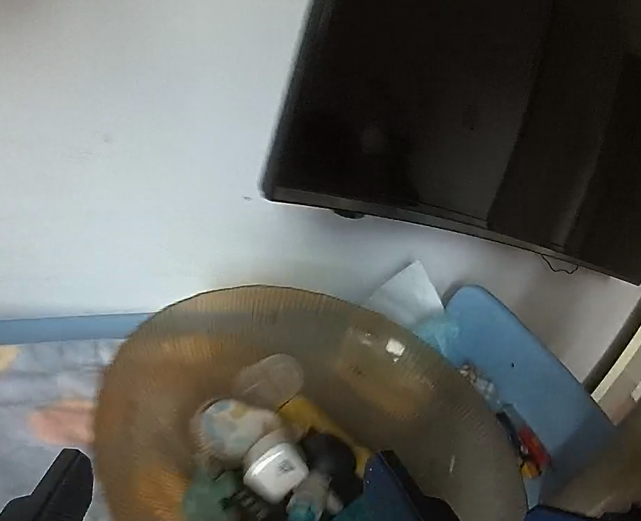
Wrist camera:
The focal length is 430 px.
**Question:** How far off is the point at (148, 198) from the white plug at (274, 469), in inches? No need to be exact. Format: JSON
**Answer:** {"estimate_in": 8}

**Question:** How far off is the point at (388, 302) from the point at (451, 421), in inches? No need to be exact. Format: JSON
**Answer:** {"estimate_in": 5}

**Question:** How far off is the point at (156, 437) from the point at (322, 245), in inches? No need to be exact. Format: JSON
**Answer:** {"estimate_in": 9}

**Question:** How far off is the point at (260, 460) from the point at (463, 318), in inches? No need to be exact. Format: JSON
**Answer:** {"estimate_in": 14}

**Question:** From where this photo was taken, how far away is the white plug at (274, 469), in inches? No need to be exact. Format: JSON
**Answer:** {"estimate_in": 9}

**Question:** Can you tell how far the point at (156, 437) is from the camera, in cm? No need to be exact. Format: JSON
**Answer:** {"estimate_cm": 23}

